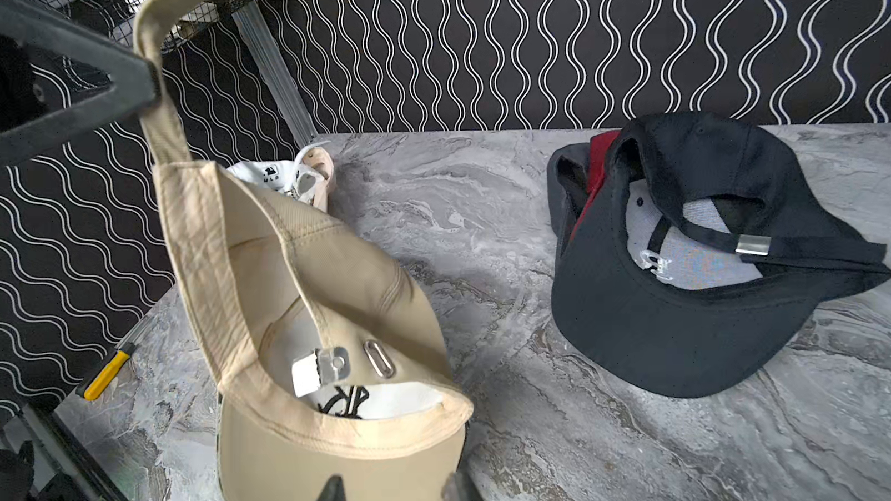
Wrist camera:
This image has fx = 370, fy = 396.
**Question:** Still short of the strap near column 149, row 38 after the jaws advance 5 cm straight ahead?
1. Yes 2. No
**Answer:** 1

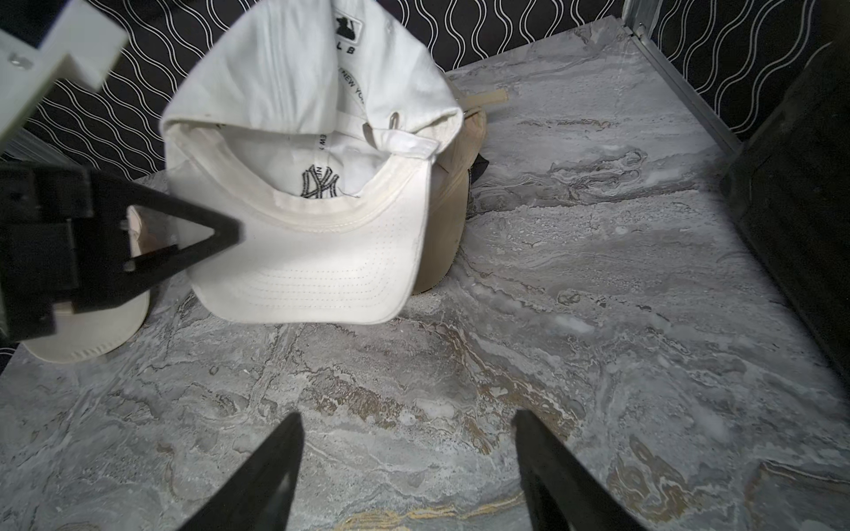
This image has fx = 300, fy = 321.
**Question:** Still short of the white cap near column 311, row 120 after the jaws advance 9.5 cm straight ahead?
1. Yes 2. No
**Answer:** 1

